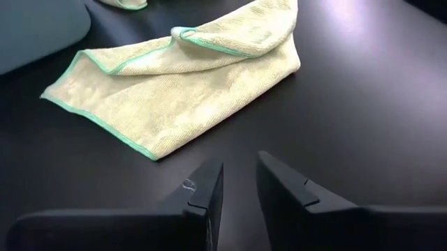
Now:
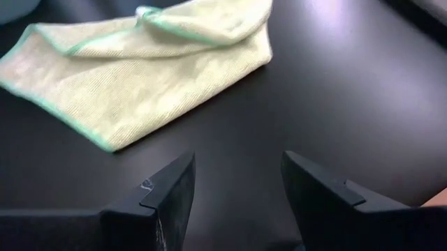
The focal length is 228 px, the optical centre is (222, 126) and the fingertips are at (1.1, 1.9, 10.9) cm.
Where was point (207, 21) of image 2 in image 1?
[238, 35]
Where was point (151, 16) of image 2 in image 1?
[186, 34]
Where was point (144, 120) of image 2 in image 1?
[184, 130]
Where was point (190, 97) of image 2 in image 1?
[225, 107]
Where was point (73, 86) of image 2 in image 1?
[118, 102]
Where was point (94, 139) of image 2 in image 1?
[139, 148]
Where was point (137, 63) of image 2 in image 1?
[173, 78]
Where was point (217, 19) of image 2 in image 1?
[247, 32]
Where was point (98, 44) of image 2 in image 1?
[137, 63]
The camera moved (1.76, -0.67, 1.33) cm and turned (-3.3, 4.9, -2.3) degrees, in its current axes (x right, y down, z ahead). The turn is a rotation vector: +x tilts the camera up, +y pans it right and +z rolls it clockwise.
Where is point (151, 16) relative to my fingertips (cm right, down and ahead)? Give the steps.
Same point in image 1: (186, 34)
Lens distortion: small
Corrected for the turn = (186, 34) rotated by (3.3, -4.9, 2.3) degrees = (169, 15)
Parallax in x = 169 - 151 = 18 px
Pixels from centre = 169 - 222 = -53 px
Depth = (focal length * move right - pixels from centre * move ahead) / parallax = (228 * 1.76 - (-53) * 1.33) / 18 = (401.28 - (-70.49)) / 18 = 471.77 / 18 = 26.2 cm
Right of the camera ~ -8.3 cm
Down from the camera ~ -12.7 cm
Offset = (right, down, depth) - fingertips = (-8.3, -12.7, 26.2) - (1.1, 1.9, 10.9) = (-9.4, -14.6, 15.3) cm
Between the fingers? no
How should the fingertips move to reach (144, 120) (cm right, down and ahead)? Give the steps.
Same point in image 1: (184, 130)
Lens distortion: small
Corrected for the turn = (184, 130) rotated by (3.3, -4.9, 2.3) degrees = (164, 115)
Parallax in x = 164 - 144 = 20 px
Pixels from centre = 164 - 222 = -58 px
Depth = (focal length * move right - pixels from centre * move ahead) / parallax = (228 * 1.76 - (-58) * 1.33) / 20 = (401.28 - (-77.14)) / 20 = 478.42 / 20 = 23.9 cm
Right of the camera = (x - centre x) * depth / focal length = (144 - 222) * 23.9 / 228 = -8.2 cm
Down from the camera = (y - centre y) * depth / focal length = (120 - 126) * 23.9 / 228 = -0.6 cm
Offset = (right, down, depth) - fingertips = (-8.2, -0.6, 23.9) - (1.1, 1.9, 10.9) = (-9.3, -2.5, 13.0) cm
Between the fingers? no
